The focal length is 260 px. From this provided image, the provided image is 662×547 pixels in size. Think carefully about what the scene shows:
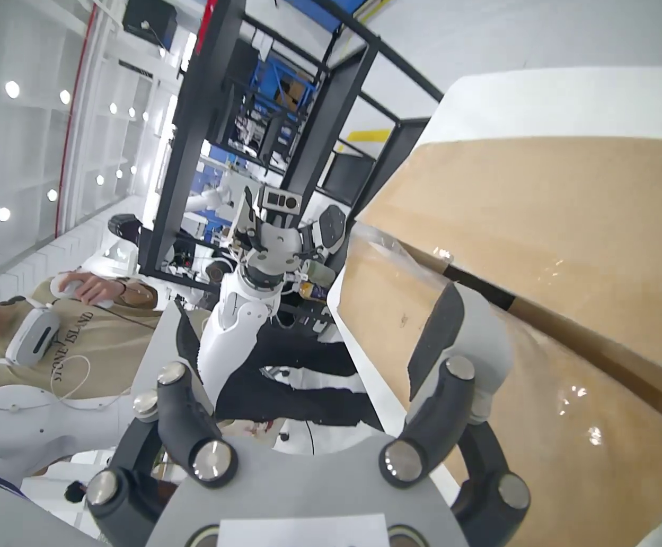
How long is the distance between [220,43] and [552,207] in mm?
741

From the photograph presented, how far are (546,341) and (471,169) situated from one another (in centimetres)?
15.1

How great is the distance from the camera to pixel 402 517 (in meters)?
0.05

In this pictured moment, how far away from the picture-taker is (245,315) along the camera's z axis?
0.41m

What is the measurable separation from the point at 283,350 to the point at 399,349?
773 millimetres

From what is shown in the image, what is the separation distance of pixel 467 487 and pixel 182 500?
7.3cm

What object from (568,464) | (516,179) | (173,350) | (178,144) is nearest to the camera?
(173,350)

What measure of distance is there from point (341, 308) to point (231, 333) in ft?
0.63

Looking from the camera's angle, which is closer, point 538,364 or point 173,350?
point 173,350

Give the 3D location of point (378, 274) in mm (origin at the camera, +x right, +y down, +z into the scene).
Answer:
(51, 3, 284)

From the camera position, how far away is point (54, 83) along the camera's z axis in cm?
286.4

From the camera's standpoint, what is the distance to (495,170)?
0.20m

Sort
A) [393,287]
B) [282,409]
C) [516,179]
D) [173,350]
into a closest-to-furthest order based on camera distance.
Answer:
1. [173,350]
2. [516,179]
3. [393,287]
4. [282,409]

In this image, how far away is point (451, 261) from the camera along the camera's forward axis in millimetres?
198

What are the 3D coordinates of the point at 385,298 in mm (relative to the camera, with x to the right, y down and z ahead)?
(55, 28, 271)

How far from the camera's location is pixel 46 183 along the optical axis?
3334 millimetres

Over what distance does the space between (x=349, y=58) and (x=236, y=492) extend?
899 millimetres

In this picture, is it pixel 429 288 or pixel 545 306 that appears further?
pixel 429 288

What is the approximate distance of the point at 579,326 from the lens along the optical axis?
0.12m

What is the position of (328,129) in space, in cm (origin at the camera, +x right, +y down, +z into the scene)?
(-0.7, -37.0, 65.9)

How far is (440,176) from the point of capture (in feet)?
0.82

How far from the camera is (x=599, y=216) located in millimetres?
133

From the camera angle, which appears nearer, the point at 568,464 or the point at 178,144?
the point at 568,464
